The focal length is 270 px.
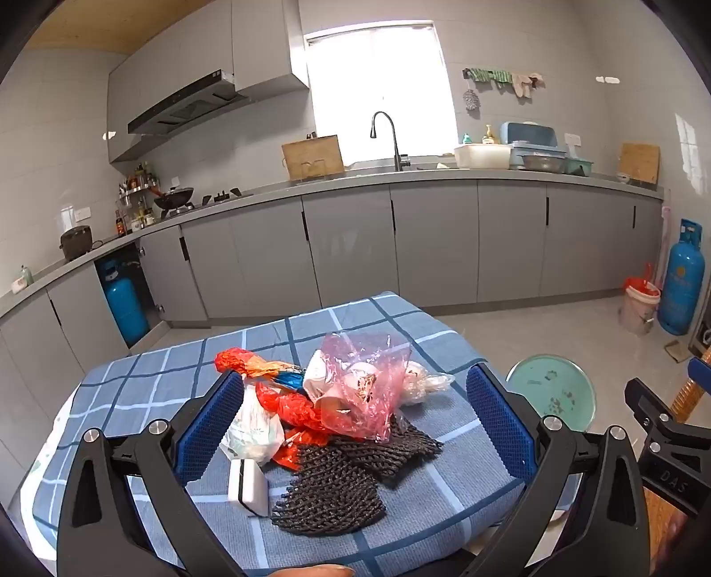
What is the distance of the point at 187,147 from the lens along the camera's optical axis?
1710 millimetres

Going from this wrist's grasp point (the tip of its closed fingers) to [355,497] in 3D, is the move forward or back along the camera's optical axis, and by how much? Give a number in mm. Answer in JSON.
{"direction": "forward", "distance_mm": 92}

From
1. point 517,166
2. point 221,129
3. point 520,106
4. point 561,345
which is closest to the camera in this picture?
point 561,345

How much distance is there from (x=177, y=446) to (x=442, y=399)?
0.364m

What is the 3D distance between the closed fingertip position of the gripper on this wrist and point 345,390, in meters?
0.166

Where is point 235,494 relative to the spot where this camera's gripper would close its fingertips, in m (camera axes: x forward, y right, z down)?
(0.065, -0.114, 0.164)

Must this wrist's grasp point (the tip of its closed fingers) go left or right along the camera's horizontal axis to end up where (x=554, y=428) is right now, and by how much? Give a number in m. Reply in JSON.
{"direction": "right", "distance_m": 0.061}

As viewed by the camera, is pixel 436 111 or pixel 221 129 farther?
pixel 221 129

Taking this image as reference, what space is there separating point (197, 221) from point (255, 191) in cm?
50.3

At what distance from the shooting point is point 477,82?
1305 mm

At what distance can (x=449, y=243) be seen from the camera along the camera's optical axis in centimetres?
127.2

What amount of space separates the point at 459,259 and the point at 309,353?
3.449ft

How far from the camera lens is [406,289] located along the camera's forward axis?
141.1cm

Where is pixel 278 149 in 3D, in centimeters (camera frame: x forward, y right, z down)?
(168.7, -51.3, -99.5)

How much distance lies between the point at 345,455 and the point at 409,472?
0.252ft

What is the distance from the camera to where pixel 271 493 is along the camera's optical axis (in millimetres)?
242

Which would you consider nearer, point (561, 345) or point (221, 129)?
point (561, 345)

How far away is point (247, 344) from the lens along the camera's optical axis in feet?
1.817

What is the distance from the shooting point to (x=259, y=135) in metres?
1.648

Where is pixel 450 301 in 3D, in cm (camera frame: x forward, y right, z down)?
(140.7, 52.8, 5.1)

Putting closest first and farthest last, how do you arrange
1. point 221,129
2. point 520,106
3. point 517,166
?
point 517,166, point 520,106, point 221,129

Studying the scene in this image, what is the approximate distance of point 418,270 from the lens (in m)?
1.356

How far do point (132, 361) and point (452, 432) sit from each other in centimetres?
72.1

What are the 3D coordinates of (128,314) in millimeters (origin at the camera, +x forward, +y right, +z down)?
(1436, -1555, 162)

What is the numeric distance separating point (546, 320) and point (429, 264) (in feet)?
2.431

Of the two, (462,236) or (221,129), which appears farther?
(221,129)

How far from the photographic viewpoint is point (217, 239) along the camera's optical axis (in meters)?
1.410
